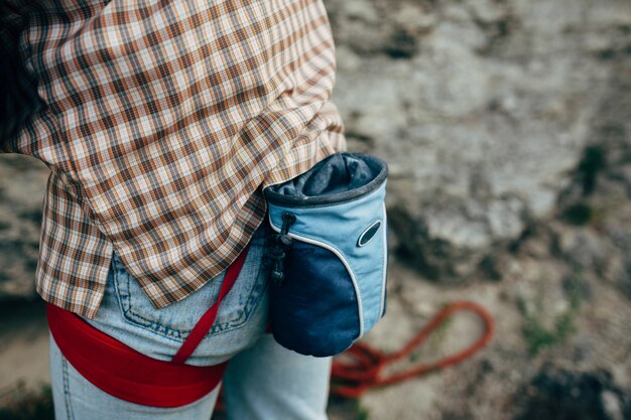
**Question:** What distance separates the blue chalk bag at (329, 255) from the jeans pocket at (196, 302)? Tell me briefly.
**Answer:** About 137 millimeters, straight-line.

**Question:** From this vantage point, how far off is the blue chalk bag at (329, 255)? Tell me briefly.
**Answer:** 636 millimeters, roughly.

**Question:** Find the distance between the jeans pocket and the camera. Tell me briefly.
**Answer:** Looks like 648 millimeters.

